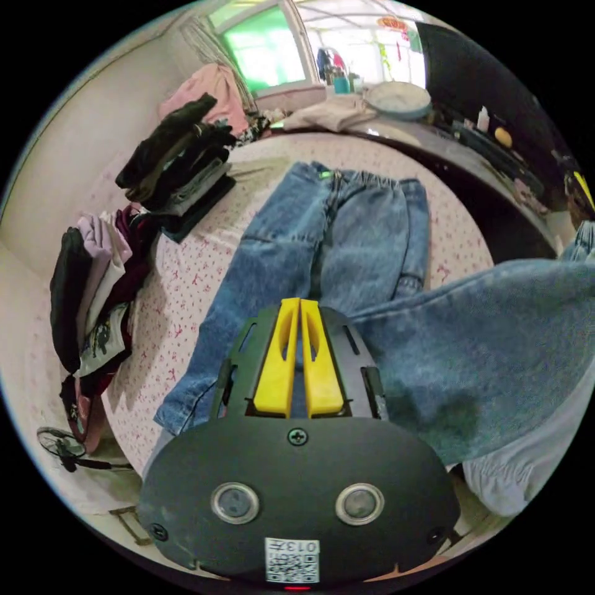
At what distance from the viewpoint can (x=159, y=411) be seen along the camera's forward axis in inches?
7.94

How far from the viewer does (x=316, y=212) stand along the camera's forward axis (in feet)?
0.931

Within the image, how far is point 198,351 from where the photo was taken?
0.846ft

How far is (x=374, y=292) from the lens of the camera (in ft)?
0.742

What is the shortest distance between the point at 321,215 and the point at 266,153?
52.3 centimetres

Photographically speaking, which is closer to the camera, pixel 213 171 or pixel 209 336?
pixel 209 336

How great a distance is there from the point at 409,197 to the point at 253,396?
1.306 feet

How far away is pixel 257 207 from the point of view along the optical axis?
1.295 feet

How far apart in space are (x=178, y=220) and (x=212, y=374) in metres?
0.444

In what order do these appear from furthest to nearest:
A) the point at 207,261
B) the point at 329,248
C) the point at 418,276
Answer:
the point at 207,261 → the point at 329,248 → the point at 418,276

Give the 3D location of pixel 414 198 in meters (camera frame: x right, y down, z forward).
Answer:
(0.228, -0.207, 0.266)

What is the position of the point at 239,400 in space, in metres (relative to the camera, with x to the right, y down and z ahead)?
(-0.024, 0.039, 0.061)

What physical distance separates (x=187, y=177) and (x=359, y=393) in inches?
22.67

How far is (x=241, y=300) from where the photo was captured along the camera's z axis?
0.865 feet

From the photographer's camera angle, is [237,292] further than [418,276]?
Yes

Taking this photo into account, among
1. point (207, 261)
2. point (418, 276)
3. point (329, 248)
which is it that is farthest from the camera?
point (207, 261)

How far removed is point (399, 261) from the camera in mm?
228

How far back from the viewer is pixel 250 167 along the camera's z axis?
50.2 centimetres

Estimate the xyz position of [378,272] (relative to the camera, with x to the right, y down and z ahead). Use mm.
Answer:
(113, -43, 234)

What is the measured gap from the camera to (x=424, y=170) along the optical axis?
0.340 meters

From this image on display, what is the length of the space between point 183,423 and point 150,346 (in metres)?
0.238

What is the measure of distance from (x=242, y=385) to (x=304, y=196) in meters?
0.349

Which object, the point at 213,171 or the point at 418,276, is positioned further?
the point at 213,171
